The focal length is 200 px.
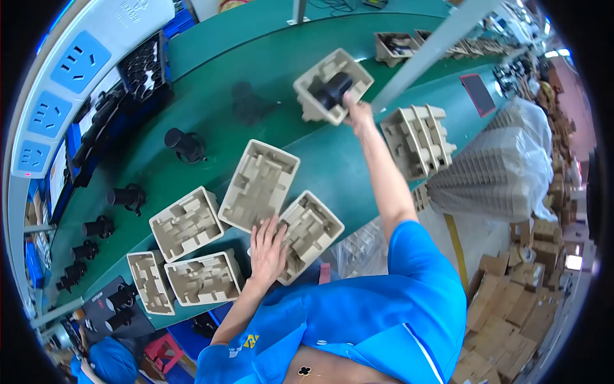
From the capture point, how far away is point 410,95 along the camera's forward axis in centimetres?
67.8

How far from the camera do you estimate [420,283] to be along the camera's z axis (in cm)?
18.4

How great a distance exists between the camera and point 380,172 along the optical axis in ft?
1.25

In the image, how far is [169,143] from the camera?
414mm

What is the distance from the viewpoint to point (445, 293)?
0.507 feet

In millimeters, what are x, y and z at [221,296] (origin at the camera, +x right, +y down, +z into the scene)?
(-228, 283, 461)

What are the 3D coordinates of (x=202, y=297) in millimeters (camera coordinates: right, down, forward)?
(-286, 292, 452)

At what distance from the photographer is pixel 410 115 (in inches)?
19.73

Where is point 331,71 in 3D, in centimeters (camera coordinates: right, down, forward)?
(7.8, -33.6, 45.4)

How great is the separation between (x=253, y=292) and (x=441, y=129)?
78.4 cm

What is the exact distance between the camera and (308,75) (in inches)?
16.10

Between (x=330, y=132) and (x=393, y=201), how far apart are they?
1.143 ft

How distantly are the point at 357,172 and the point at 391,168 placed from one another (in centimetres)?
24.5

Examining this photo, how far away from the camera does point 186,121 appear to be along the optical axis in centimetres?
57.7

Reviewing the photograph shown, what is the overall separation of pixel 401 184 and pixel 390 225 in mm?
86

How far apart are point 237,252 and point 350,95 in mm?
560

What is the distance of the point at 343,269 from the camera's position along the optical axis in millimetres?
998

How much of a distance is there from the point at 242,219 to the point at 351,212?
345mm
